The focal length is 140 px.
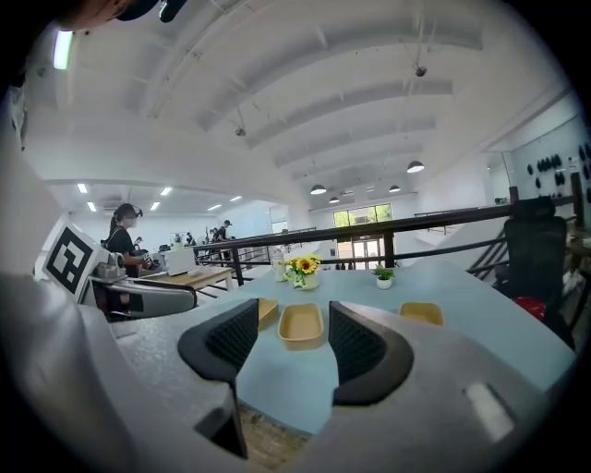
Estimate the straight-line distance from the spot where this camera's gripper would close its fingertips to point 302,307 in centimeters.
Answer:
39.6

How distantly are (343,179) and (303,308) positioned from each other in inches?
243.82

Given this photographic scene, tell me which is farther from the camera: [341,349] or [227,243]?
[227,243]

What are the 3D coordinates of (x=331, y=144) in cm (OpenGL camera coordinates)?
(129.0, 277.1, -384.6)

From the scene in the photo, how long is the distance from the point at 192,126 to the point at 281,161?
3044 millimetres

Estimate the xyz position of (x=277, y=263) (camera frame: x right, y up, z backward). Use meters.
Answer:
(-0.076, -0.176, -0.805)

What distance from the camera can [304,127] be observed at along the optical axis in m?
3.182

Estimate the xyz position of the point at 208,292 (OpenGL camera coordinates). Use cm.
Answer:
(-134.5, -96.4, -200.8)

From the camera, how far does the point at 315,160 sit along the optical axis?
4598mm

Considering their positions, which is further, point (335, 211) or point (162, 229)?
point (335, 211)

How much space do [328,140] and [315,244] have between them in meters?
4.799

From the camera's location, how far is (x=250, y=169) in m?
3.912

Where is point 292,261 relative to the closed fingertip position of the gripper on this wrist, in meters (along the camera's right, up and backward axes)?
(0.015, -0.088, -0.581)

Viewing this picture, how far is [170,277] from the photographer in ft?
3.696

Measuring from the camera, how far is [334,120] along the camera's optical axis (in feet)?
9.678

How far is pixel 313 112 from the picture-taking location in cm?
268.8

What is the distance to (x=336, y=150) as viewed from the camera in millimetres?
4048

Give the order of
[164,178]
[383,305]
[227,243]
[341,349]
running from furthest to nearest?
1. [164,178]
2. [227,243]
3. [383,305]
4. [341,349]

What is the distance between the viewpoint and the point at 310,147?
4.011 metres

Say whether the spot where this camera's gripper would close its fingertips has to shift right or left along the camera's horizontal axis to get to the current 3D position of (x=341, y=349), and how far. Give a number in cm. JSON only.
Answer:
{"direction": "right", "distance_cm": 4.0}

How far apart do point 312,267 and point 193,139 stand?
11.714ft

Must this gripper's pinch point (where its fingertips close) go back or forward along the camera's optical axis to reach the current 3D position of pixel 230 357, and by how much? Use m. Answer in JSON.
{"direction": "back", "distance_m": 0.049}

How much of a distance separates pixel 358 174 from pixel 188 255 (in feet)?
20.020

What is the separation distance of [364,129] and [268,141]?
2.780m

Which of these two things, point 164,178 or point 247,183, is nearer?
point 164,178

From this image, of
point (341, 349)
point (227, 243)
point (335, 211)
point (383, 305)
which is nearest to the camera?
point (341, 349)

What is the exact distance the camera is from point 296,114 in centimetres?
277.1
